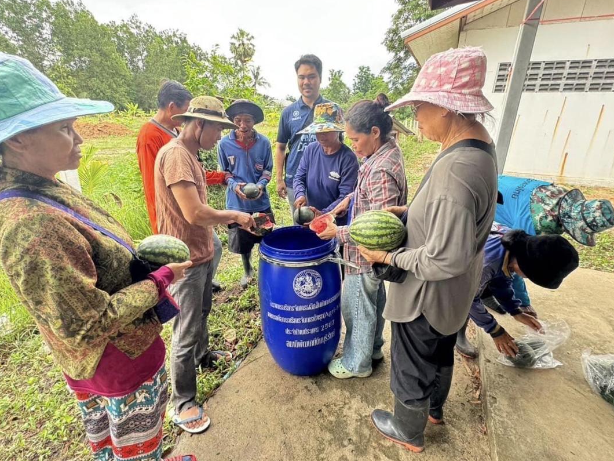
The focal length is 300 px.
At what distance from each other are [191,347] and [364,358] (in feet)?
4.46

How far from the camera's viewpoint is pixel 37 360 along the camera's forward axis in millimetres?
2961

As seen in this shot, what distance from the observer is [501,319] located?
3141 mm

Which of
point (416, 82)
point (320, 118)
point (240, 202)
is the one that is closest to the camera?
point (416, 82)

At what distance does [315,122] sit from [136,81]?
55634 mm

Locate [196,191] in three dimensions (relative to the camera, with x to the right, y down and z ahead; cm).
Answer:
(-75, -27, 203)

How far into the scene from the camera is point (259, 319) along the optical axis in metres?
3.51

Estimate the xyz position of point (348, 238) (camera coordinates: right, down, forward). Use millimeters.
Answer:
(284, 49, 2117)

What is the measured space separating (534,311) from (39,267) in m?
3.47

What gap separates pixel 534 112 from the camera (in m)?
8.01

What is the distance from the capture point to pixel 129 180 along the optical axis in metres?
5.71

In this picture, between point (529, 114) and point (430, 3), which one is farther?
point (529, 114)

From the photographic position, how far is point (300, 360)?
101 inches

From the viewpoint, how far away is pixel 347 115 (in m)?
2.22

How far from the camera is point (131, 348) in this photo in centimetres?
149

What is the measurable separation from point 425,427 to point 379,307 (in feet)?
2.73

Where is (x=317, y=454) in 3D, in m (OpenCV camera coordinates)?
(0.06, 1.49, 2.13)

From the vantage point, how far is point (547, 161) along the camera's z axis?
827cm

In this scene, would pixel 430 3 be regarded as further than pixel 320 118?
Yes

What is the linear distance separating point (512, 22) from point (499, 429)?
30.9 ft

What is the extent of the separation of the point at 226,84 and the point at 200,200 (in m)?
4.74

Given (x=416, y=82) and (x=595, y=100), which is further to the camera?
(x=595, y=100)

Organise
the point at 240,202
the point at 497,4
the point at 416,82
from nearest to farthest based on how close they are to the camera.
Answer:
the point at 416,82
the point at 240,202
the point at 497,4
